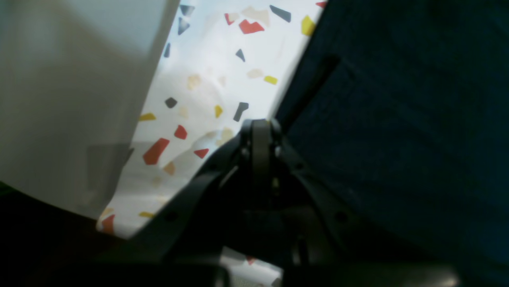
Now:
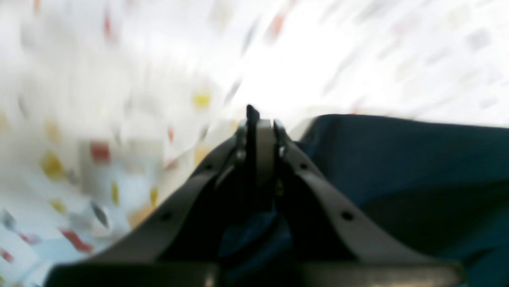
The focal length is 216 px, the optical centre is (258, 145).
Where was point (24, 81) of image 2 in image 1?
out of view
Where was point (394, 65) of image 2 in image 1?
out of view
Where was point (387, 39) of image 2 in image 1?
out of view
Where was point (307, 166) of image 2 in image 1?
on the gripper
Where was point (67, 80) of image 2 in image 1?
out of view
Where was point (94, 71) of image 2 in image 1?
out of view
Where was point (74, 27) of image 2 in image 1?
out of view
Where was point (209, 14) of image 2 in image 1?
out of view
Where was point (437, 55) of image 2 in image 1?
out of view
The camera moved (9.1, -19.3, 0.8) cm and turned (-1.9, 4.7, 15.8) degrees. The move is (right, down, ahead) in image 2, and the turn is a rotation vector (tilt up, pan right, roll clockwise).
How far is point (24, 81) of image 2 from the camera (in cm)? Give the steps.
Same point in image 1: out of view, so can't triangulate
Estimated depth ≈ 11.6 cm
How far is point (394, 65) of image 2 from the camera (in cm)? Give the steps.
Same point in image 1: out of view, so can't triangulate
Estimated depth ≈ 14.4 cm
